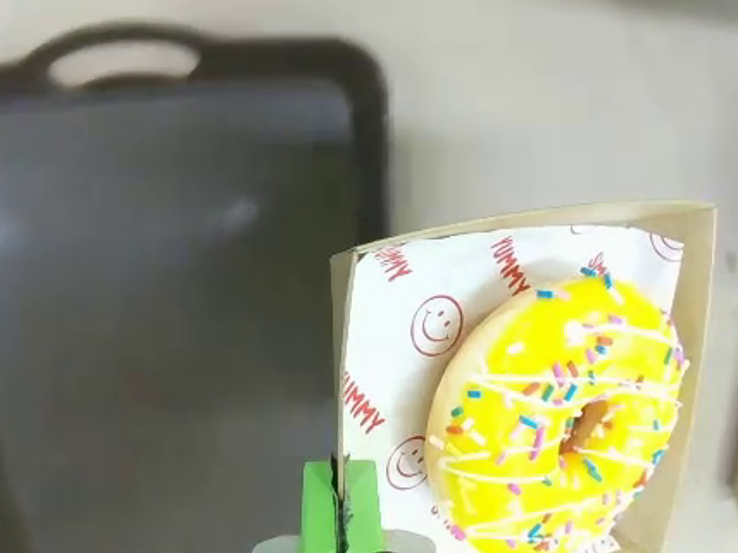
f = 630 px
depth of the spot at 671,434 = 0.209 metres
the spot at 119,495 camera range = 0.370 metres
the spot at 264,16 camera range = 0.332 metres
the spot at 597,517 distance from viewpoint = 0.189 metres
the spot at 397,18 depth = 0.344 metres
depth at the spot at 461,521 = 0.172 metres
